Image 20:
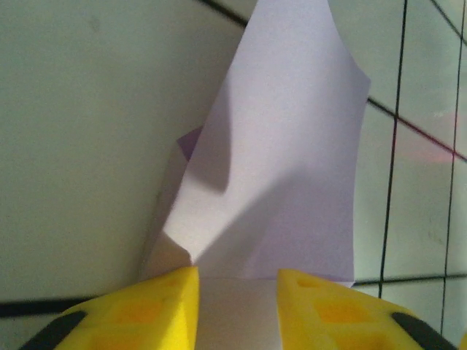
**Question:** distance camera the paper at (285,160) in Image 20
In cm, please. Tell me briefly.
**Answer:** Around 12.1 cm.

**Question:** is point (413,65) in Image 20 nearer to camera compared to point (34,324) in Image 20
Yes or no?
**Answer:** No.

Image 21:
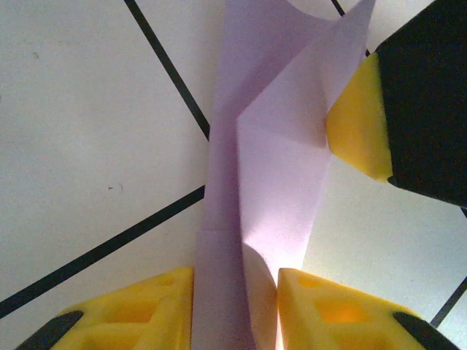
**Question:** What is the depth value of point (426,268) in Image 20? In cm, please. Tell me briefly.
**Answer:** Looks like 20.4 cm.

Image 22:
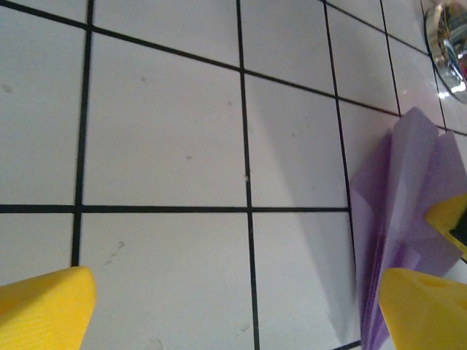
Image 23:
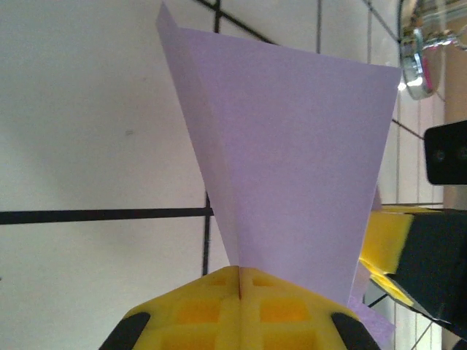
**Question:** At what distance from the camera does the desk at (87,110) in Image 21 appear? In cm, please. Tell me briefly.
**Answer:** Close to 9.7 cm.

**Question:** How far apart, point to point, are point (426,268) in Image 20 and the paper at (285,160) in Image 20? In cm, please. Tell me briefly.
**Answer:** About 16.0 cm.

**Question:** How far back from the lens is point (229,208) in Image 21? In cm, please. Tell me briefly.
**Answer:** It's about 10.5 cm away.

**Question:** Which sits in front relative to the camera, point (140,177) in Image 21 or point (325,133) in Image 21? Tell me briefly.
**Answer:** Point (140,177) in Image 21 is nearer the lens.

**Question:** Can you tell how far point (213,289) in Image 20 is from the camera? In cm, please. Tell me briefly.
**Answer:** I'd estimate 10.1 cm.

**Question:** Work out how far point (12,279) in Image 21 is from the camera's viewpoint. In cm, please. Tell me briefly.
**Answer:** About 8.0 cm from the camera.

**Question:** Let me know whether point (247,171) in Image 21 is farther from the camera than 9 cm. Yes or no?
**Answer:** Yes.

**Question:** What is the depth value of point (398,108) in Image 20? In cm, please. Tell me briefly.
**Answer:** Close to 17.9 cm.

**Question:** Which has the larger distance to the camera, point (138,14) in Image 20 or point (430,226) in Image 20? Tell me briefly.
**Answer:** Point (430,226) in Image 20, it's more distant.

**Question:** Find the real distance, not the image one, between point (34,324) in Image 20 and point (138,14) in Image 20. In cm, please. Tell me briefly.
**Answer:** Somewhere around 8.9 cm.

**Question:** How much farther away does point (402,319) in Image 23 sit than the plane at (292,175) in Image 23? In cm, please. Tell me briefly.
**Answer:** Point (402,319) in Image 23 sits 23.2 cm further back.

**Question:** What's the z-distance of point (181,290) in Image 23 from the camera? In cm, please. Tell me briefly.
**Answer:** Close to 7.4 cm.

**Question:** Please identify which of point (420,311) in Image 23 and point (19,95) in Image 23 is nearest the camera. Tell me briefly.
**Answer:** point (19,95) in Image 23

